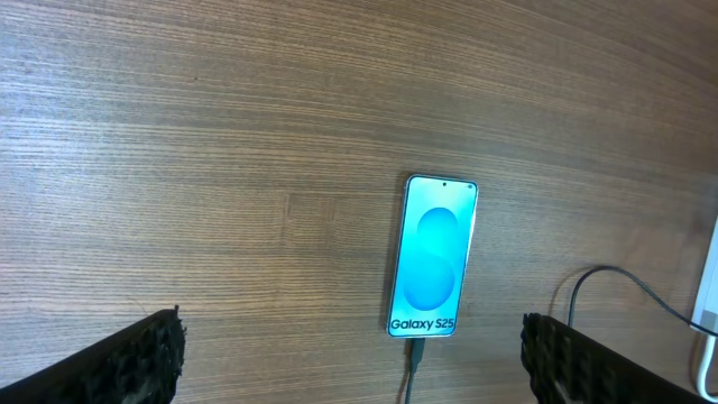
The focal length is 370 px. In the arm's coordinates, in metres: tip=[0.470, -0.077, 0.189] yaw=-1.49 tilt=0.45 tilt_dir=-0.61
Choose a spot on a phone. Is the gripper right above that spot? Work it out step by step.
Phone: pixel (440, 198)
Where the gripper would land: (281, 217)
Offset right in the picture ≈ 0.136 m
Offset up in the picture ≈ 0.014 m
Picture right, in the arm's axes = (cos(yaw), sin(yaw)) = (cos(-1.49), sin(-1.49)) = (0.081, -0.997)
Picture up, in the arm's axes = (-sin(yaw), cos(yaw)) = (0.997, 0.081)
Move = offset right · picture right + offset up · picture up = 0.136 · (0.081, -0.997) + 0.014 · (0.997, 0.081) = (0.025, -0.134) m
Target = tip + move = (0.470, -0.077) + (0.025, -0.134) = (0.495, -0.211) m
Length of the move = √(0.025² + (-0.134)²) = 0.136 m
Lined up (within 0.02 m)? 0.136 ≥ 0.02, so no
